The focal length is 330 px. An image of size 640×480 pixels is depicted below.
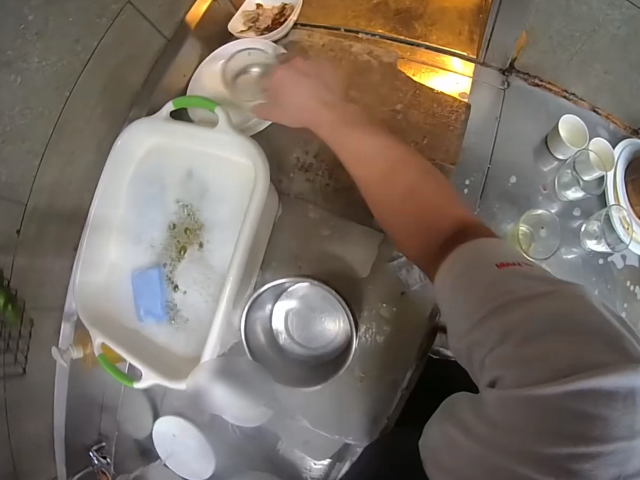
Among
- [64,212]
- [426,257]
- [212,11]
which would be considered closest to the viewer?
[426,257]

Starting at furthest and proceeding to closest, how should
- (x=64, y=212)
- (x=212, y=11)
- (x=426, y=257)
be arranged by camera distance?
(x=212, y=11)
(x=64, y=212)
(x=426, y=257)

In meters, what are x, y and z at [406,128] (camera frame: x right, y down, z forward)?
(0.154, -0.195, 0.544)

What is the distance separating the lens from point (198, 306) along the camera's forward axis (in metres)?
0.515

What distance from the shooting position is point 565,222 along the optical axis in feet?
1.537

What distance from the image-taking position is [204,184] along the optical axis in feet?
1.678

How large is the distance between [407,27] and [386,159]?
1.403ft

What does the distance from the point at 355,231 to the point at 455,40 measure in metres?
0.443

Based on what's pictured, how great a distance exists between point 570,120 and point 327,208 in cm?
46.6

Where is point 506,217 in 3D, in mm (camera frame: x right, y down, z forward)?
(322, -33, 503)

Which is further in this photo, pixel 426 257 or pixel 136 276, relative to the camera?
pixel 136 276

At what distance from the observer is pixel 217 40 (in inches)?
23.82

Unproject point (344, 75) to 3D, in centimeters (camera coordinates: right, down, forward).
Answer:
(4.8, -31.4, 57.3)

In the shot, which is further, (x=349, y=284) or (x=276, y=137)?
(x=276, y=137)

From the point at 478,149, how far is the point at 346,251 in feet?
0.986

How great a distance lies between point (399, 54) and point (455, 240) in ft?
1.441

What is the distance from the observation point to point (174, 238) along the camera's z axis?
0.546 m

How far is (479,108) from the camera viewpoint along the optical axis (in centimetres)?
52.4

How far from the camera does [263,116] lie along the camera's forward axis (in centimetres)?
40.5

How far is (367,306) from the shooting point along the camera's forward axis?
21.12 inches

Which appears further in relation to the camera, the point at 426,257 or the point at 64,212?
the point at 64,212

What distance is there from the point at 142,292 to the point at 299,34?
0.619 meters

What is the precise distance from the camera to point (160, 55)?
521 mm
